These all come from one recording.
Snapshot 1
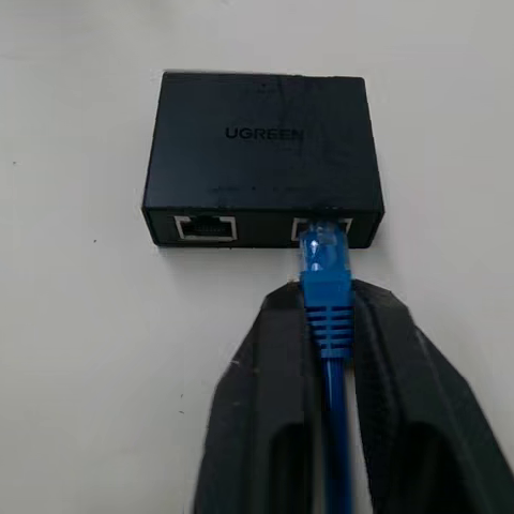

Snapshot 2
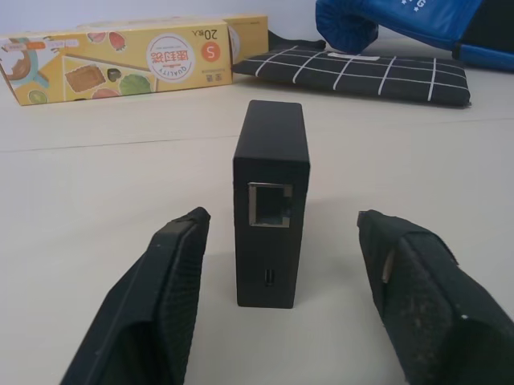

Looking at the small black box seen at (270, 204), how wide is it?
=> Best guess: 0.8 inches.
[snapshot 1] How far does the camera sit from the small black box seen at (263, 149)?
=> The small black box seen at (263, 149) sits about 4.2 inches away.
